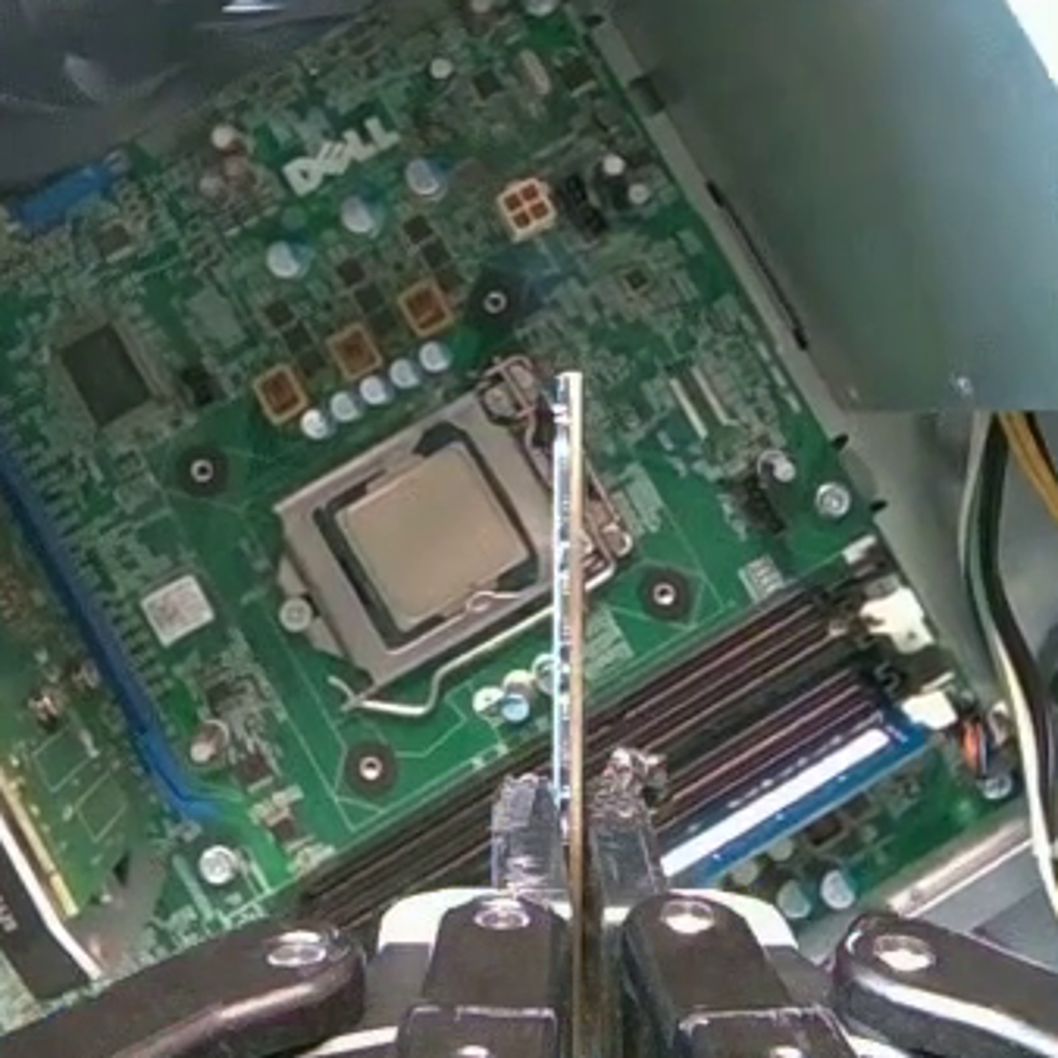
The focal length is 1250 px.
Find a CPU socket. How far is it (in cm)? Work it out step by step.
Pixel: (417, 546)
Edges: (369, 448), (475, 633)
Apparent size = sqrt((475 - 369)^2 + (633 - 448)^2) = 213 px
Physical size: about 4.7 cm
Depth = focal length * physical size / apparent size = 1250 * 4.7 / 213 = 27.6 cm
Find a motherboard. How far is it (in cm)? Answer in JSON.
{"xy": [76, 530], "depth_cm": 27.5}
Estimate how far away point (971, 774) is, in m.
0.28
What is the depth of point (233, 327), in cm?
27.8
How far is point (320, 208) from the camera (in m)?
0.28
